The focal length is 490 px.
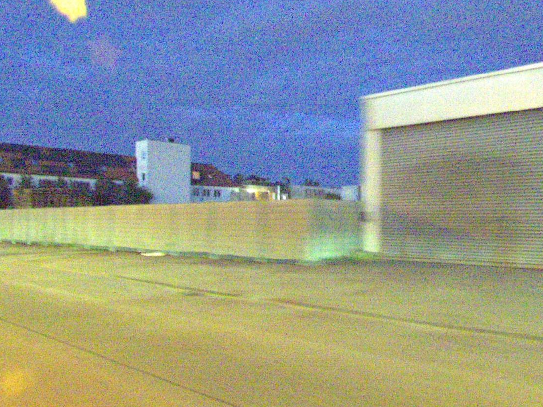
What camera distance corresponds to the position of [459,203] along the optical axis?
1470 cm

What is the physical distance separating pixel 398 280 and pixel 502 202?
4.31m

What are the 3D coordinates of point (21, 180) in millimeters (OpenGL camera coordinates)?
(-33831, 3068, -69474)

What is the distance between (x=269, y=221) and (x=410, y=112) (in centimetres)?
582

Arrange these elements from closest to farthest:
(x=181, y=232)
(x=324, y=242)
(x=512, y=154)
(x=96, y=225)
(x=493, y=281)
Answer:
(x=493, y=281) < (x=512, y=154) < (x=324, y=242) < (x=181, y=232) < (x=96, y=225)

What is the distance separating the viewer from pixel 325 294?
10776 mm

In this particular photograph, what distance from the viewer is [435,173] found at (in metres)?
15.3

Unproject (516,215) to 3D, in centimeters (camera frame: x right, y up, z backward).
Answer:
(696, -32, -1355)

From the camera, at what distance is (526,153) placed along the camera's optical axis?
1343 centimetres

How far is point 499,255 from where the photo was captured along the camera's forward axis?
543 inches

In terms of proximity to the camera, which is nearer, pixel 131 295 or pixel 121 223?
pixel 131 295

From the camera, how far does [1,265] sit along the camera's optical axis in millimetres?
20377

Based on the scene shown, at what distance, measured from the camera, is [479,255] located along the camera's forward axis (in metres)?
14.2

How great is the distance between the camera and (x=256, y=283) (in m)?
12.8

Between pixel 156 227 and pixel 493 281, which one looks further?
pixel 156 227

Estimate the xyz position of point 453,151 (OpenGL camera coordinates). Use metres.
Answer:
(5.64, 1.57, -14.92)

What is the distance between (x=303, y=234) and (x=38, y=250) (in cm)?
2038

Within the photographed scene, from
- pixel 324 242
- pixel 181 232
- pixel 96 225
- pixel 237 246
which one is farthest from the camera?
pixel 96 225

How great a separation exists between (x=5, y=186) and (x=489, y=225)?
2588 inches

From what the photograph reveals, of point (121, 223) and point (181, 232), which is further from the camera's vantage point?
point (121, 223)

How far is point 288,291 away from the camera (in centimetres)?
1136

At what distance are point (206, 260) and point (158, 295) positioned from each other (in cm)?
855

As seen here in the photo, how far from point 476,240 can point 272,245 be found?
636cm
